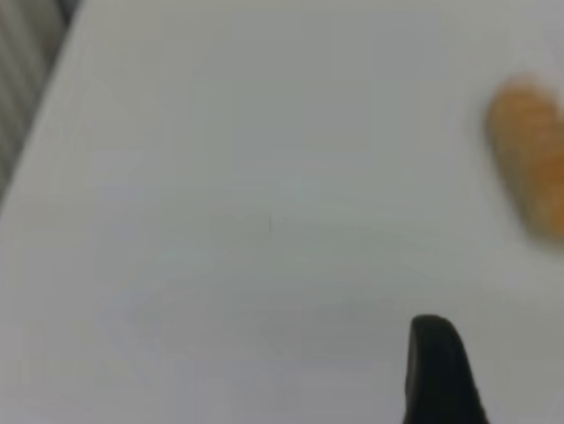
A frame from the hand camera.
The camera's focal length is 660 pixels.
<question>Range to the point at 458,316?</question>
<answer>0.474 m</answer>
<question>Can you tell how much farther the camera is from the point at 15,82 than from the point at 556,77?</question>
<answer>0.152 m</answer>
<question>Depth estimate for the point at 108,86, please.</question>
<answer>0.613 m</answer>
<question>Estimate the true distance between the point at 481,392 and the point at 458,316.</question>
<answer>0.056 m</answer>
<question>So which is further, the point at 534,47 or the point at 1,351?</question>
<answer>the point at 534,47</answer>
